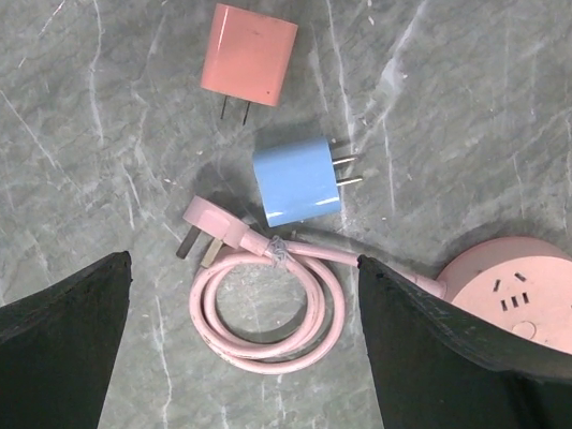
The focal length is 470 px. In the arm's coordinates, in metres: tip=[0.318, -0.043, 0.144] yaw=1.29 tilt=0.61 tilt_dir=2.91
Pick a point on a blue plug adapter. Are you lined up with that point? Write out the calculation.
Blue plug adapter: pixel (298, 185)
Where the gripper would land if lowered straight down: (257, 187)
Gap right in the picture ~ 0.023 m
Gap up in the picture ~ 0.001 m
Picture right, in the arm's axes = (cos(yaw), sin(yaw)) = (cos(1.29), sin(1.29)) = (0.277, 0.961)
Picture up, in the arm's axes = (-sin(yaw), cos(yaw)) = (-0.961, 0.277)
Move = gap right * picture right + gap up * picture up = 0.023 * (0.277, 0.961) + 0.001 * (-0.961, 0.277) = (0.005, 0.022) m
Goal = tip + move = (0.318, -0.043) + (0.005, 0.022) = (0.323, -0.021) m
Distance to move = sqrt(0.005**2 + 0.022**2) = 0.023 m
Lined up (within 0.02 m)? 0.023 >= 0.02, so no
